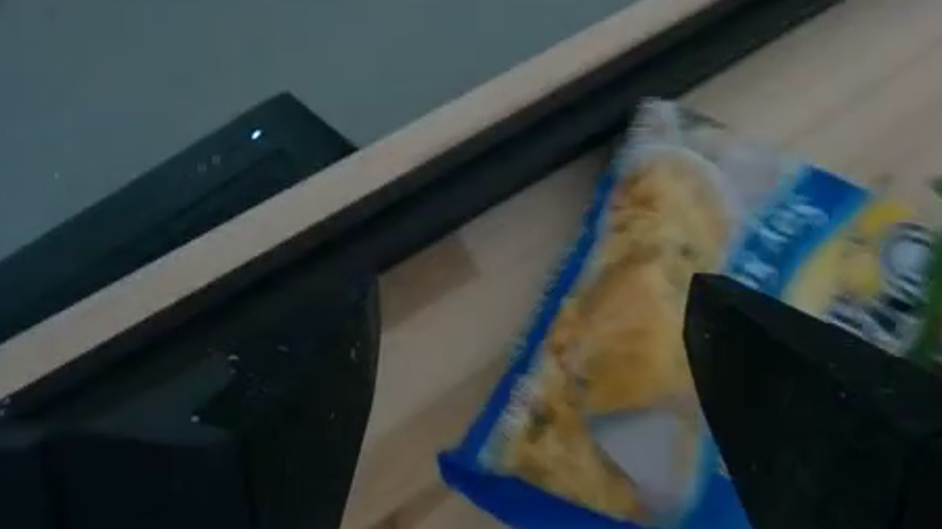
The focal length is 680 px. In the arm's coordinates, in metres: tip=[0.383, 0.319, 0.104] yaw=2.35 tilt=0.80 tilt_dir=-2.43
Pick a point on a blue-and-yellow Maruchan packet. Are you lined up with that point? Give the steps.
Blue-and-yellow Maruchan packet: at (632, 360)
Where the gripper would land if lowered straight down: (506, 378)
Gap right in the picture ≈ 0.030 m
Gap up in the picture ≈ 0.003 m
Picture right, in the arm's axes = (cos(yaw), sin(yaw)) = (cos(2.35), sin(2.35)) = (-0.703, 0.711)
Picture up, in the arm's axes = (-sin(yaw), cos(yaw)) = (-0.711, -0.703)
Move = gap right * picture right + gap up * picture up = 0.030 * (-0.703, 0.711) + 0.003 * (-0.711, -0.703) = (-0.023, 0.019) m
New position = tip + move = (0.383, 0.319) + (-0.023, 0.019) = (0.360, 0.338) m
Length of the move = sqrt((-0.023)^2 + 0.019^2) = 0.030 m
Lined up (within 0.02 m)? 0.030 >= 0.02, so no
